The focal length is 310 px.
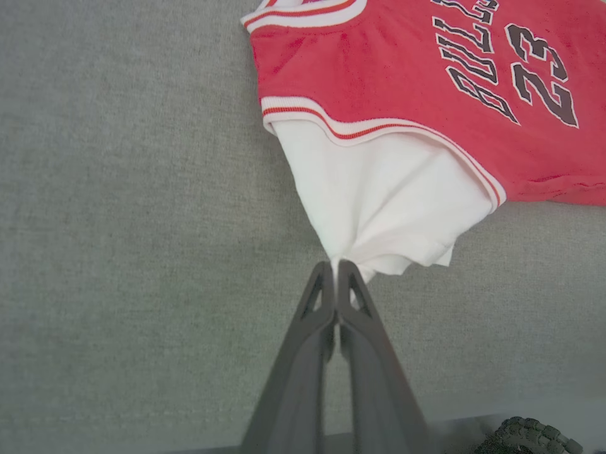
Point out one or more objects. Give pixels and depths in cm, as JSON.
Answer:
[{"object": "garment", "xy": [393, 69], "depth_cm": 19.8}]

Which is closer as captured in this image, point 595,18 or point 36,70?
point 36,70

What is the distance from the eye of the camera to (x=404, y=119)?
7.20 inches

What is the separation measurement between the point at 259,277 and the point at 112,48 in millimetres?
151

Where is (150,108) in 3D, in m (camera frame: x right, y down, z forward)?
(-0.082, -0.064, 0.175)

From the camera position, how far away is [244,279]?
172mm

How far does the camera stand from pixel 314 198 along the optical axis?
0.147 m

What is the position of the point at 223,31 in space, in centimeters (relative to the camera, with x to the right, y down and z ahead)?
(-4.9, -12.1, 19.2)

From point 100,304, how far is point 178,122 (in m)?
0.100

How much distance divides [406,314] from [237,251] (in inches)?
4.19

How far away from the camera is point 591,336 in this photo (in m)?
0.213

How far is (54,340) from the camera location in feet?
0.508

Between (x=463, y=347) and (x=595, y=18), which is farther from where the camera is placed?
(x=595, y=18)

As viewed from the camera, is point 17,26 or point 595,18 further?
point 595,18

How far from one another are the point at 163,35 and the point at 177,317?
6.29 inches

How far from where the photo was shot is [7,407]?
0.146 meters

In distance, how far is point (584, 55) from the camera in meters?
0.264

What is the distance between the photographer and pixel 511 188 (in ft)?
0.660
